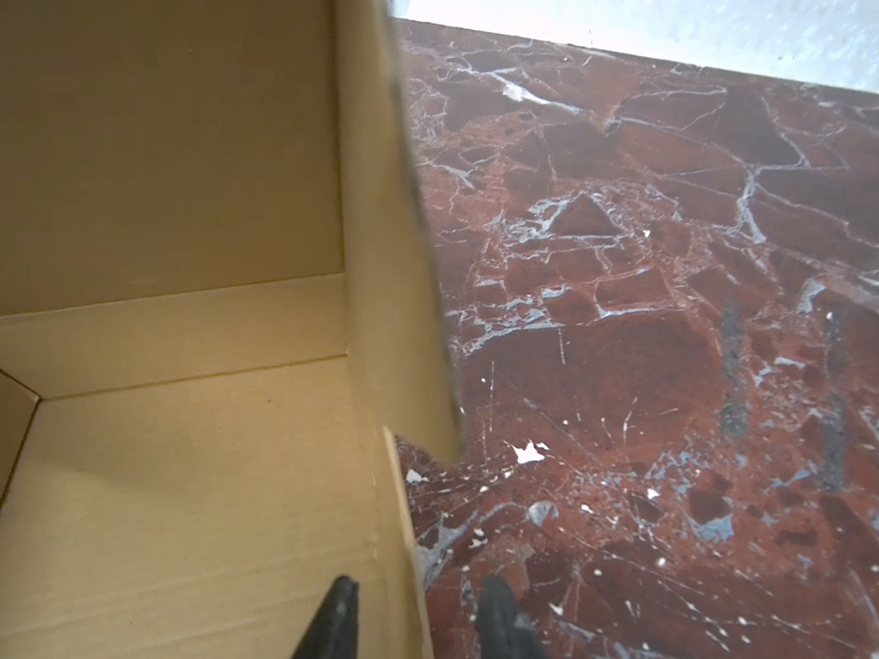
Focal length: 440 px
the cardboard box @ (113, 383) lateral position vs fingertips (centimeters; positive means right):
-12.8
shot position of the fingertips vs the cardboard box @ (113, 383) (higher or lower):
lower
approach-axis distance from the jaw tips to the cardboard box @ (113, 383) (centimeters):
9.5
